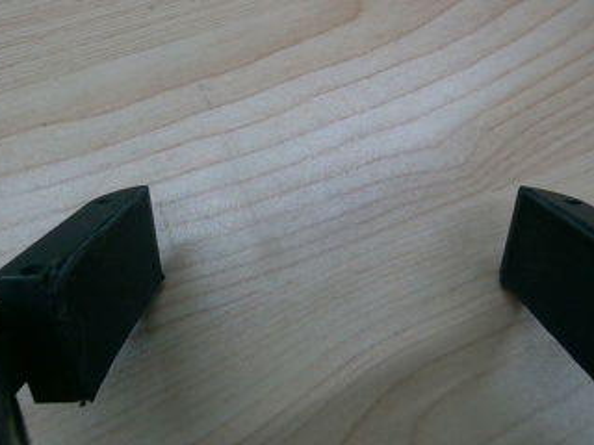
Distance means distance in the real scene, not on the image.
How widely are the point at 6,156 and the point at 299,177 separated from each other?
0.082m

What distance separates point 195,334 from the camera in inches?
3.78

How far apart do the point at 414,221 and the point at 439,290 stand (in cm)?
1.9

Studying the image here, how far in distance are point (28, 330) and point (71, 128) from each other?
76 millimetres

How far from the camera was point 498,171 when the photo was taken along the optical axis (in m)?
0.114

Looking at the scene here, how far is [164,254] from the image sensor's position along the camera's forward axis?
0.104m

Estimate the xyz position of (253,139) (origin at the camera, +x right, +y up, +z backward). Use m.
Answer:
(-0.012, 0.024, -0.116)

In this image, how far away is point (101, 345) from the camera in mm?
69

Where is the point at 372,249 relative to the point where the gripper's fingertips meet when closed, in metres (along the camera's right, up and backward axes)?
(0.012, -0.012, 0.003)

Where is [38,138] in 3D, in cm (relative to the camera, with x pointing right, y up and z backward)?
(-7.4, 2.4, -11.6)

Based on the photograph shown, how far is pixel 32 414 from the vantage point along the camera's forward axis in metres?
0.086

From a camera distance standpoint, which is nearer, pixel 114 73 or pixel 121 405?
pixel 121 405

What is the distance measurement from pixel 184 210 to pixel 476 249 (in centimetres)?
7.8

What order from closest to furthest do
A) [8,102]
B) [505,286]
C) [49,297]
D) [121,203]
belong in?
[49,297] < [121,203] < [505,286] < [8,102]

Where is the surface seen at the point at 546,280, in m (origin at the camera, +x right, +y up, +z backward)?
(0.051, -0.012, -0.080)

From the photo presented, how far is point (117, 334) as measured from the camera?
0.074 meters

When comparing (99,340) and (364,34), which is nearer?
(99,340)

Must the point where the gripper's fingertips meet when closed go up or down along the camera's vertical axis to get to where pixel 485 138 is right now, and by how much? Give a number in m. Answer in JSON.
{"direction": "up", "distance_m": 0.021}

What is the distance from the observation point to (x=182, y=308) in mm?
98

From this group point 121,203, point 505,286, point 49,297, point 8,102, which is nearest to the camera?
point 49,297

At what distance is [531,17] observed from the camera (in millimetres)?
138

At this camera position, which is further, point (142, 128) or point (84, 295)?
point (142, 128)

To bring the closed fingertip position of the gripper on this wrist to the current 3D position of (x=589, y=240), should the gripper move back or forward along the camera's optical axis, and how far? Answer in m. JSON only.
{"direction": "back", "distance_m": 0.038}

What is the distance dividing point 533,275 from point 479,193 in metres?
0.033

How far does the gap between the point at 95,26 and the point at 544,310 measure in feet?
0.501

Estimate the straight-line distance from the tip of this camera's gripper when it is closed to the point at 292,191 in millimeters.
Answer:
10

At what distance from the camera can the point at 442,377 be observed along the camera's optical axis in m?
0.092
